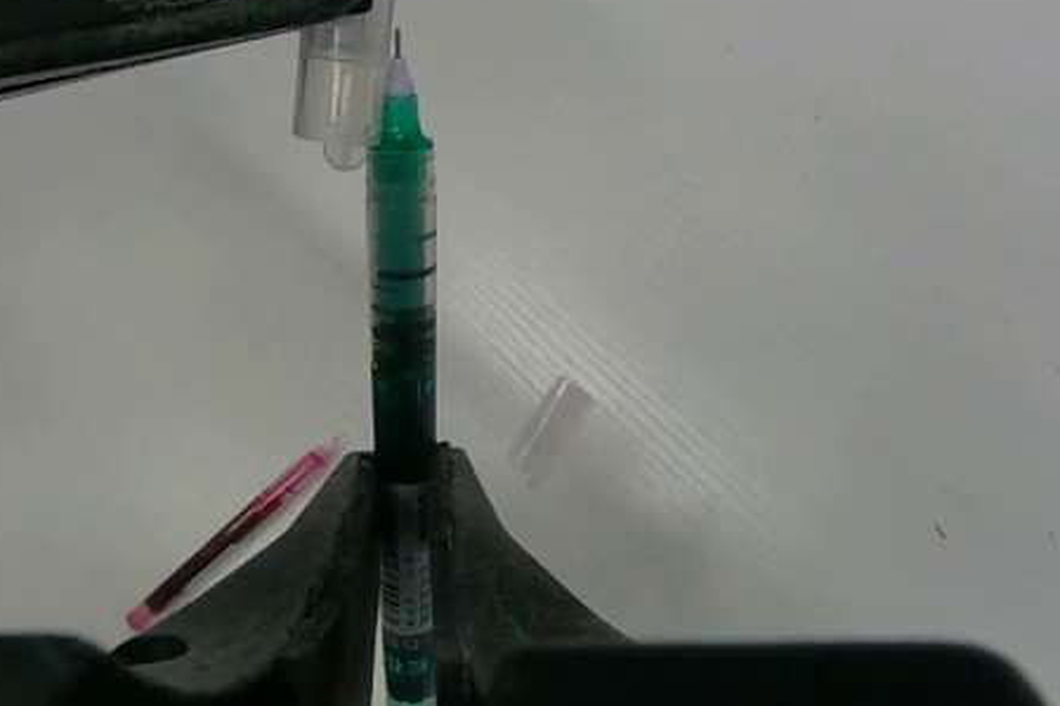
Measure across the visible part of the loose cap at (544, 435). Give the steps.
True size ≈ 4.0 cm
Edges: (521, 471), (577, 386)
Size in pixels = √((577 - 521)² + (471 - 386)²) = 102 px
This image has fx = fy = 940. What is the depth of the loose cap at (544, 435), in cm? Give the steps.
Distance from the camera = focal length · true size / size in pixels = 940 · 4.0 / 102 = 36.9 cm
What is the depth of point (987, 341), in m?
0.323
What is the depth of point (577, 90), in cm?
41.1
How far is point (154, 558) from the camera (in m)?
0.409
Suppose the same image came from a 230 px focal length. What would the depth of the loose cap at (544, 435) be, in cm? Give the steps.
Distance from the camera = focal length · true size / size in pixels = 230 · 4.0 / 102 = 9.0 cm
